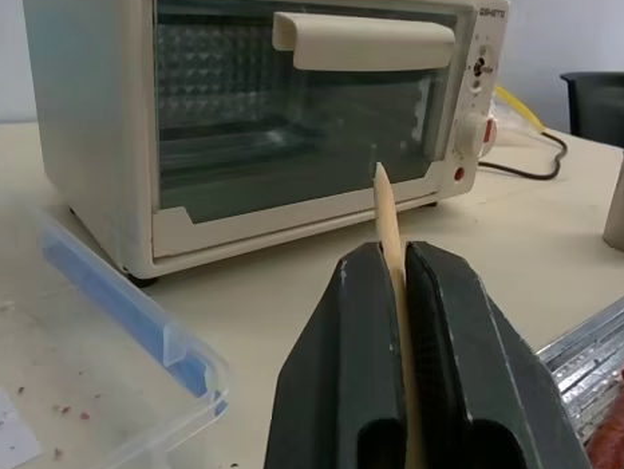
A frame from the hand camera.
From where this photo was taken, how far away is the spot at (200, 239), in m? Somewhere near 0.342 m.
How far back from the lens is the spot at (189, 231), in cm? That's 33.5 cm.
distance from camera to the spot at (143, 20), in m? The camera is 0.268 m from the spot at (143, 20).
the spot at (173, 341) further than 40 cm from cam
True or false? False
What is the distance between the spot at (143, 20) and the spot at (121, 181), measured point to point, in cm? Roughly 9.2 cm in a straight line.
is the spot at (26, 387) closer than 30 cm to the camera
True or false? True
